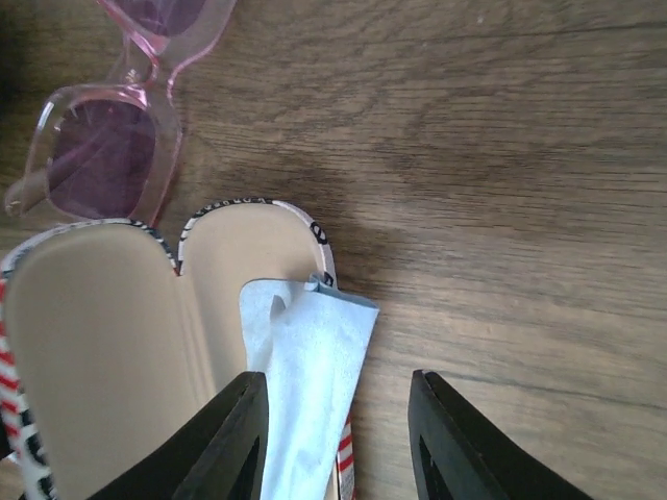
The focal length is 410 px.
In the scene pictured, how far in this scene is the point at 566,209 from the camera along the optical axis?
0.123 m

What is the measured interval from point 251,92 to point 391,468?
0.156m

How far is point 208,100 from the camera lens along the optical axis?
153 millimetres

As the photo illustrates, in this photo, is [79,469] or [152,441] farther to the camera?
[152,441]

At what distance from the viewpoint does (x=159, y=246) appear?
147 mm

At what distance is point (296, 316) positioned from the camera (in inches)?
5.32

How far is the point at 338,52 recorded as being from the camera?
0.440ft

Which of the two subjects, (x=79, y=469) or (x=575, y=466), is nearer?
(x=79, y=469)

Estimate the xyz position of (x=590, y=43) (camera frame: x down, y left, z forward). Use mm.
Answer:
(-58, -72, 112)

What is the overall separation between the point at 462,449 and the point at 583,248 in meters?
0.090

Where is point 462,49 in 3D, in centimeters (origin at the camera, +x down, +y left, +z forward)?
(-6.1, -4.0, 12.2)

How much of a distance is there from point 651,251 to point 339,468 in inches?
4.82

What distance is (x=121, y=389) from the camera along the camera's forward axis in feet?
0.455

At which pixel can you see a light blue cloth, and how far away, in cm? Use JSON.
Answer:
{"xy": [303, 384], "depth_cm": 13.9}

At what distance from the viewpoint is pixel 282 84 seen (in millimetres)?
143

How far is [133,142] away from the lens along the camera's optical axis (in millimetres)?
168

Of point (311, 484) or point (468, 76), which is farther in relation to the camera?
point (311, 484)

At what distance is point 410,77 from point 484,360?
99 millimetres
